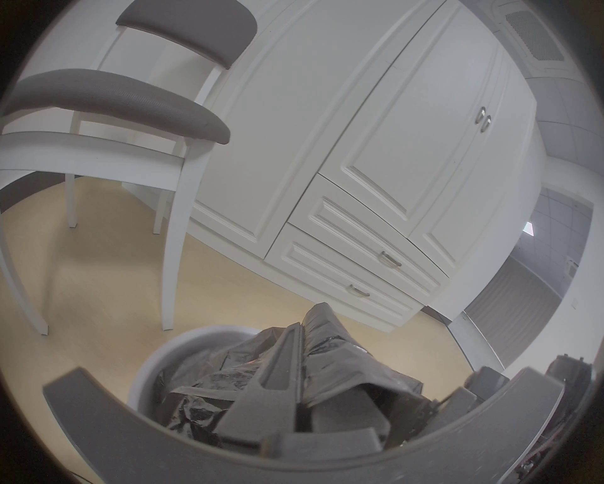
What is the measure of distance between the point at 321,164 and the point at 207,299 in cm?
52.6

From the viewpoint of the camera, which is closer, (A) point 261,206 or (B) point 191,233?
(A) point 261,206

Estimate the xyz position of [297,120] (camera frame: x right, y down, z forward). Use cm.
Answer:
(-1.2, -34.9, 40.3)

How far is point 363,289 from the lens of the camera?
2.102ft

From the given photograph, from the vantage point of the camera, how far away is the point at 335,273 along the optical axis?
613 millimetres

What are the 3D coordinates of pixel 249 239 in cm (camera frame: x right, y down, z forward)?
(-18.8, -1.3, 57.1)

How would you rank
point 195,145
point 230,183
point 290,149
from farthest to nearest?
point 230,183 → point 290,149 → point 195,145

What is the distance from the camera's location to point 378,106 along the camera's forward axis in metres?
0.367

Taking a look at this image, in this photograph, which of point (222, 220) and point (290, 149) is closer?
point (290, 149)

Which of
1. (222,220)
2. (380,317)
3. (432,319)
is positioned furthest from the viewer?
(432,319)

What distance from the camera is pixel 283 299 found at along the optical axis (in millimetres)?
614

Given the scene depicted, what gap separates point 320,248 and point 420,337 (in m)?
1.139

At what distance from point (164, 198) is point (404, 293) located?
101.1cm

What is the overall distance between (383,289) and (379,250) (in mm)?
200

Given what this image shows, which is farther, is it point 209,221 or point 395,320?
point 395,320

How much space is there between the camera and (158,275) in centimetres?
37.9

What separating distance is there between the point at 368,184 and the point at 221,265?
580 mm

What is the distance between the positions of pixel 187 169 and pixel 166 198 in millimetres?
436

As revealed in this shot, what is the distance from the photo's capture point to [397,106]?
359 millimetres

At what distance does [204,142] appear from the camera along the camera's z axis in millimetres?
143

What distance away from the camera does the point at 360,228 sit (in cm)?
52.8

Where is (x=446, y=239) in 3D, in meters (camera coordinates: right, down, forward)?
(0.590, -0.011, 0.531)

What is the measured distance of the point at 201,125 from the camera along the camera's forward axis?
116mm
